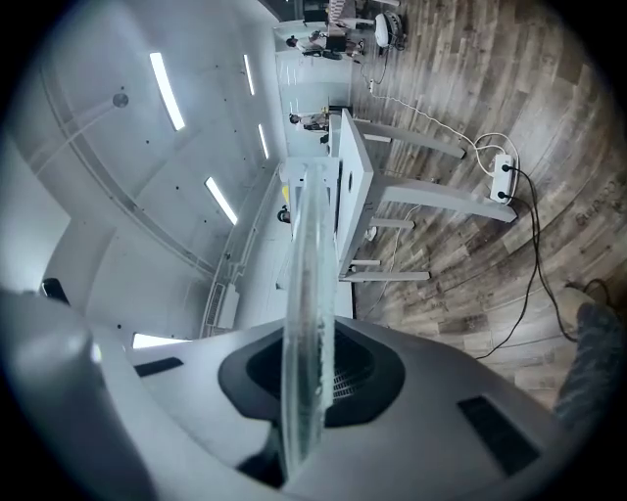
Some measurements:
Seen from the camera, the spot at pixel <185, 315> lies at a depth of 7 feet.
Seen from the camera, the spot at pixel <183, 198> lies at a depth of 7 feet.
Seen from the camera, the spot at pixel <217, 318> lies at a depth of 8 feet.
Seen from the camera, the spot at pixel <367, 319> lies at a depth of 7 feet.
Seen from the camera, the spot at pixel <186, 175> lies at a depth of 7 feet.
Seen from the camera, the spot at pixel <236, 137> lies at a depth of 11 feet.
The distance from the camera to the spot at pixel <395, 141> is 4 feet.
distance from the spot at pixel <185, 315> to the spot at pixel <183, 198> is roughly 8 feet
